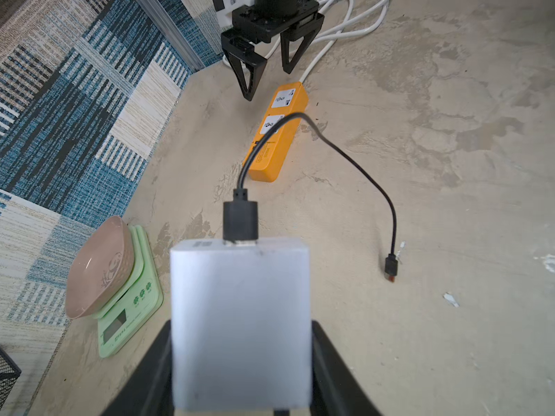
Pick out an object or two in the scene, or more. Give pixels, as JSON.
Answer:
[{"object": "black cable", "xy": [370, 178]}, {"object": "white charger block", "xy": [239, 281]}]

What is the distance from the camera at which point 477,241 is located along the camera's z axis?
0.22 m

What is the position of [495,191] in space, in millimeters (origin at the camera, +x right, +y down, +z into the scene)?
(188, -14, 234)

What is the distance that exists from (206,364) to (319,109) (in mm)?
367

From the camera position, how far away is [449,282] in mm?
218

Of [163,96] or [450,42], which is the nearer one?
[450,42]

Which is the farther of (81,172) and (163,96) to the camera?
(163,96)

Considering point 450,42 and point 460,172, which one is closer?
point 460,172

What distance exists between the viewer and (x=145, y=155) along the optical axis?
59.4 centimetres

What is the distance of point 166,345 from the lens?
7.5 centimetres

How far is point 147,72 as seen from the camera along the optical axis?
0.60 m

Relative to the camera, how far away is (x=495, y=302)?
0.20 metres

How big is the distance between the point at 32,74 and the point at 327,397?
2.194ft

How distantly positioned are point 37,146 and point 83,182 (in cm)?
10.1

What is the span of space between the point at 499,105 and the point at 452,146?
0.06 meters

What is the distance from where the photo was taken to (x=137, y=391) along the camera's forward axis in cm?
6.0

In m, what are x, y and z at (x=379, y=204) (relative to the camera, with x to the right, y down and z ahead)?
(0.107, -0.004, 0.270)

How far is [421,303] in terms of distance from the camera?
219mm
